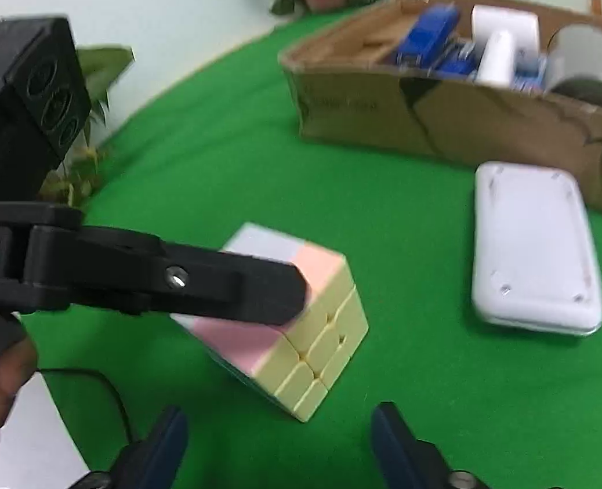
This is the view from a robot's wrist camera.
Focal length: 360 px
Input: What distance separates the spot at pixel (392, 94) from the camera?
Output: 9.4 inches
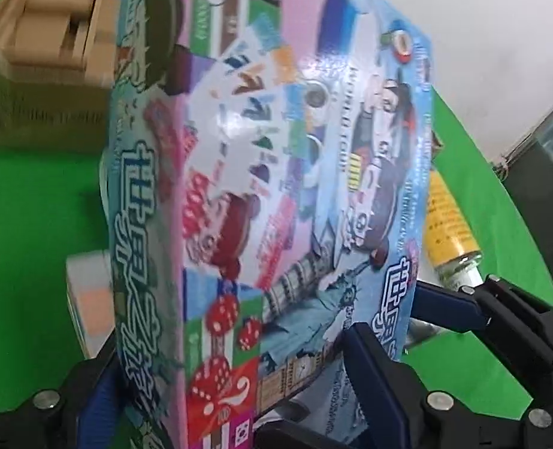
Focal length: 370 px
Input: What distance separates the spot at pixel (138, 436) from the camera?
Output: 3.5 inches
